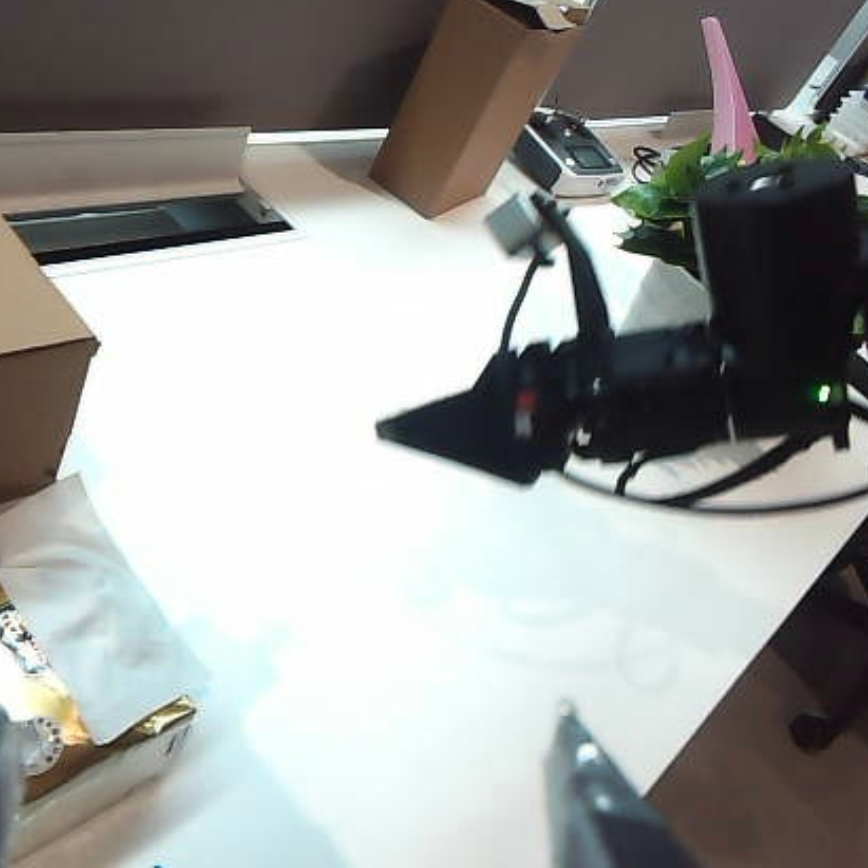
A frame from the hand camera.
(1) State whether the tissue pack at 22,681 appears left or right of the gripper. Reply in plain English.
Solution: The tissue pack at 22,681? left.
(2) what's the forward distance to the tissue pack at 22,681 from the fingertips along the approach axis
Reply in plain English.
Solution: 23.5 cm.
